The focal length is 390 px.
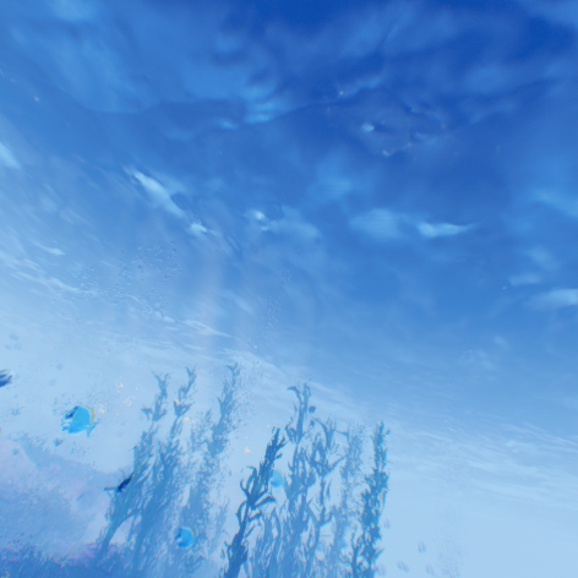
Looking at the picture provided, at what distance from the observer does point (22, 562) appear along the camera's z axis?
34.1ft

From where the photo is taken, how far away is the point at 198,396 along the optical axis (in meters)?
44.1

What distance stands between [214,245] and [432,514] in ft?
284

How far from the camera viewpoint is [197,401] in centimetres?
4690

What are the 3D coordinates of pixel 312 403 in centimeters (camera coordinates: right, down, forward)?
(192, 957, 3298)

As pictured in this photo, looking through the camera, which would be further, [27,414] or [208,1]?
[27,414]

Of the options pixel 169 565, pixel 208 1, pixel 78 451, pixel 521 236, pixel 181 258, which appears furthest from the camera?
pixel 78 451

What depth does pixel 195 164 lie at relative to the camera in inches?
481

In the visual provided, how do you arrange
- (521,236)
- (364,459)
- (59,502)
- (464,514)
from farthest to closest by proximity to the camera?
(464,514), (364,459), (59,502), (521,236)

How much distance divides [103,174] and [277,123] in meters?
7.43

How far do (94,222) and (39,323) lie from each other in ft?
81.9

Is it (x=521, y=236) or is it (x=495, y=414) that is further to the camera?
(x=495, y=414)

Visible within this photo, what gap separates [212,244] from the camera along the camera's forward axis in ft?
52.3

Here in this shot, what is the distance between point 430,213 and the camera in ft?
37.6

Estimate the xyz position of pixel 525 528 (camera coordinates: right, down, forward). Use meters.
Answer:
(34.89, 35.40, 59.92)

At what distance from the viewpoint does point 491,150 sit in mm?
9291

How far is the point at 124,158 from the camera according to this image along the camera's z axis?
12.8 m

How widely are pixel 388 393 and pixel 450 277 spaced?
13.9 metres

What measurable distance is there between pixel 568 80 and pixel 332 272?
9.13m

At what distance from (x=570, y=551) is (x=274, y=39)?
91.2 meters

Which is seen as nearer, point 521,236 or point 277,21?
point 277,21

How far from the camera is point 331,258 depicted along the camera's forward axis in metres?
14.6

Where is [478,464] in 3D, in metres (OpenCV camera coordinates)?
(16.39, 15.30, 35.06)
